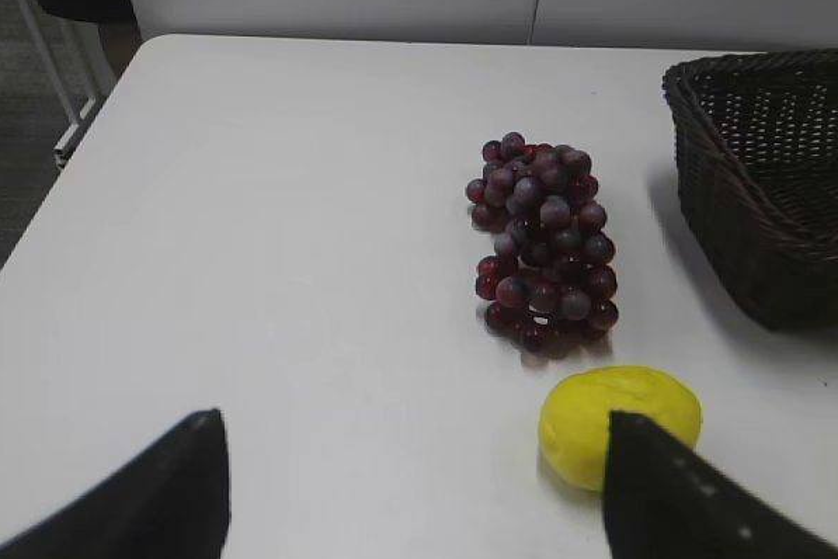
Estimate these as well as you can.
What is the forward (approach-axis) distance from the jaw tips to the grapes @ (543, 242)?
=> 32.9 centimetres in the pointing direction.
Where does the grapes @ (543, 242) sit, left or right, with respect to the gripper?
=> The grapes @ (543, 242)? right.
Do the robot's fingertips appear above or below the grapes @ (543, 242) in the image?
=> The robot's fingertips appear below the grapes @ (543, 242) in the image.
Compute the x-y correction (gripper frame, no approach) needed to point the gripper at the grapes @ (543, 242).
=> The gripper should go 8.7 centimetres right and 6.3 centimetres down.
